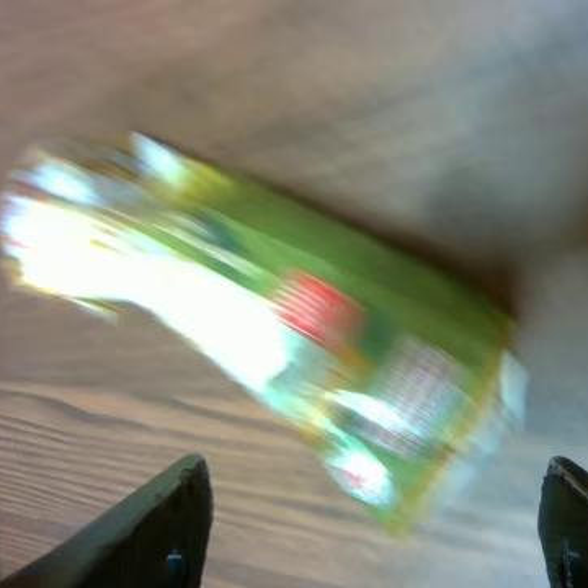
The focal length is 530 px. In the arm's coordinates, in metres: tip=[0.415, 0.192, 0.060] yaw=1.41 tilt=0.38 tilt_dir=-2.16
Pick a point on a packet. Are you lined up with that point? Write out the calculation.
Packet: at (353, 337)
Where the gripper would land: (435, 377)
Offset right in the picture ≈ -0.022 m
Offset up in the picture ≈ 0.009 m
Picture right, in the arm's axes = (cos(yaw), sin(yaw)) = (cos(1.41), sin(1.41)) = (0.160, 0.987)
Picture up, in the arm's axes = (-sin(yaw), cos(yaw)) = (-0.987, 0.160)
Move = offset right * picture right + offset up * picture up = -0.022 * (0.160, 0.987) + 0.009 * (-0.987, 0.160) = (-0.012, -0.020) m
New position = tip + move = (0.415, 0.192) + (-0.012, -0.020) = (0.403, 0.172) m
Distance to move = sqrt((-0.012)^2 + (-0.020)^2) = 0.023 m
Lined up (within 0.02 m)? 0.023 >= 0.02, so no
